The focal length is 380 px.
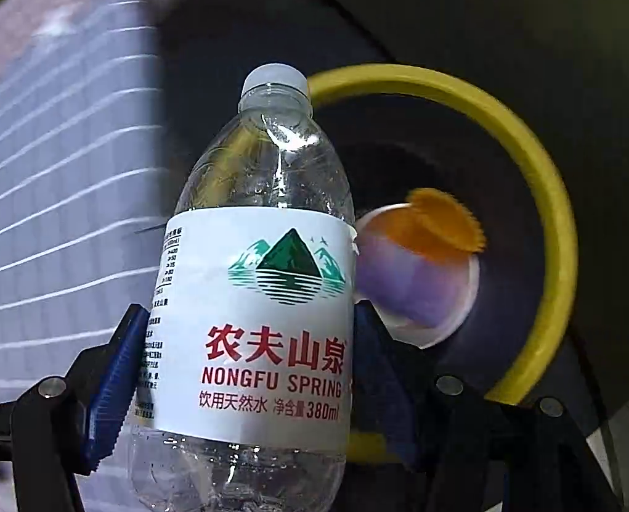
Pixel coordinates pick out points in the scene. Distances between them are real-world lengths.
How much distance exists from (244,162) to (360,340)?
6.5cm

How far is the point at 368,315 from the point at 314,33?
3.474ft

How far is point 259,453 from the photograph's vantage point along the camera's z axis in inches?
3.38

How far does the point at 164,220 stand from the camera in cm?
20.0

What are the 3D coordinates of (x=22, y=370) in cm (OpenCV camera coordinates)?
(-19.6, 8.7, 19.7)

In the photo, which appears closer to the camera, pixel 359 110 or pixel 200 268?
pixel 200 268

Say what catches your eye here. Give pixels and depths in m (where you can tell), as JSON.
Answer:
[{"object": "white cup", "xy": [421, 280]}, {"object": "bin", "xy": [549, 195], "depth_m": 0.199}, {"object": "clear plastic water bottle", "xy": [257, 305]}]

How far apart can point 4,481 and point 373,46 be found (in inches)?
44.29

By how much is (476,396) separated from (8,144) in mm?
333

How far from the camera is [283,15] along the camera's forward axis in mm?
978

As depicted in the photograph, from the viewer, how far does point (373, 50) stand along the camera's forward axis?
91.4cm

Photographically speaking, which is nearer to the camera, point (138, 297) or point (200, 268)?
point (200, 268)

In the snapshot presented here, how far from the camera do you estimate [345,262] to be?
112mm

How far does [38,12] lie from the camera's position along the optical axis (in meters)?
0.21

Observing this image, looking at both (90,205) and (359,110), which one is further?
(359,110)

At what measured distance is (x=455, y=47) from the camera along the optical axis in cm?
55.1

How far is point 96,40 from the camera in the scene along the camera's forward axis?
209 millimetres

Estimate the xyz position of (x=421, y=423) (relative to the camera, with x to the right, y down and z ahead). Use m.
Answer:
(0.024, 0.036, 0.075)
